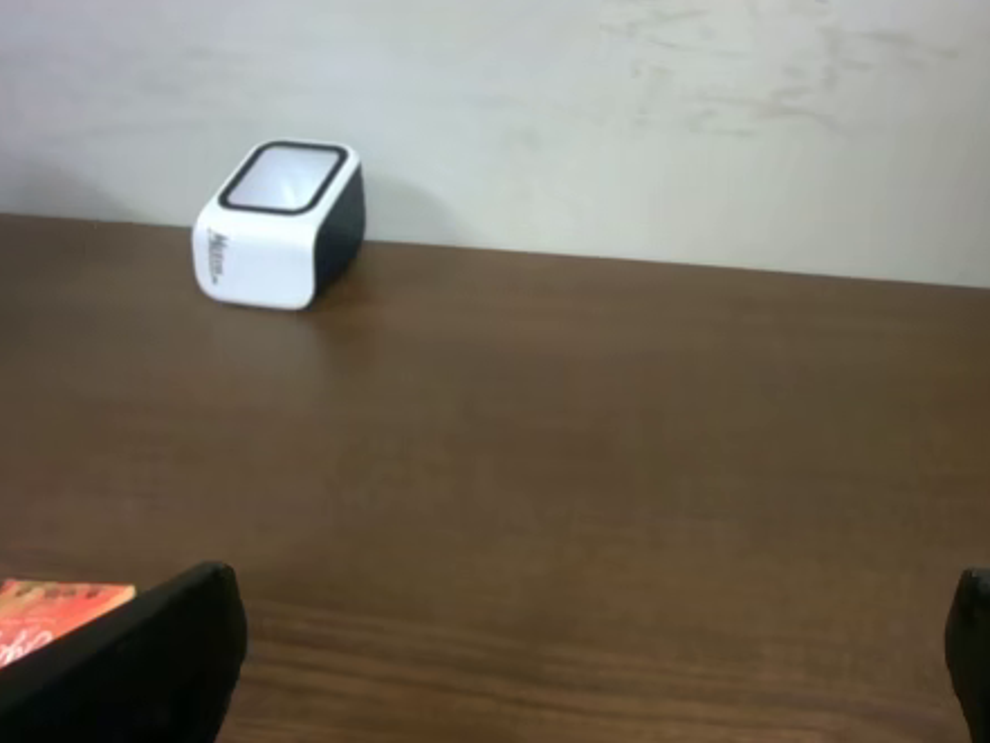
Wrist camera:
left or right to line up w/ the red snack packet at pixel x=32, y=611? left
How far is it, along the gripper's heading, from the fingertips to the red snack packet at pixel x=32, y=611? Roughly is fine. 0.12 m
